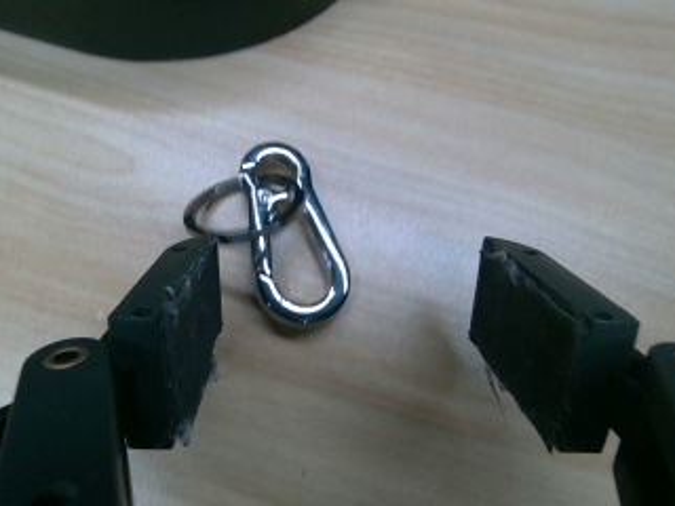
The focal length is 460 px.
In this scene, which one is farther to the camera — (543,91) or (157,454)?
(543,91)

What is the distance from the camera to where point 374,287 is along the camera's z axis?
117 millimetres

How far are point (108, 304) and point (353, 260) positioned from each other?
6.1cm

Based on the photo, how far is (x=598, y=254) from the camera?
126 mm

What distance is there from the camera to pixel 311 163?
12.6 centimetres

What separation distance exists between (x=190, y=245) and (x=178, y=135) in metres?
0.05

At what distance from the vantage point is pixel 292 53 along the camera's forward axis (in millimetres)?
138

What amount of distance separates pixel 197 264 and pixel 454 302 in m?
0.07

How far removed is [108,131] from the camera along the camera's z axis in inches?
4.87

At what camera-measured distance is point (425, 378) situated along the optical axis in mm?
110

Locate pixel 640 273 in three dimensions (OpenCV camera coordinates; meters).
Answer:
(0.080, 0.005, 0.125)

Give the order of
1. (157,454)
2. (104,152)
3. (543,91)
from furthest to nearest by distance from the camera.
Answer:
(543,91), (104,152), (157,454)

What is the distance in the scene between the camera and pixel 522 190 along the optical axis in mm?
130

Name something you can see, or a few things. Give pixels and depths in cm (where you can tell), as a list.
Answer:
- thin key ring (226, 211)
- silver carabiner clip (296, 243): 11.8 cm

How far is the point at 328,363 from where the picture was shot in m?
0.11

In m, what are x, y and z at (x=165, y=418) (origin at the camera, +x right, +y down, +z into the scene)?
(-0.025, 0.024, 0.066)

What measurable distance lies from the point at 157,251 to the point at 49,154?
4.2cm

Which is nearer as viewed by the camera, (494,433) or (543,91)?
(494,433)
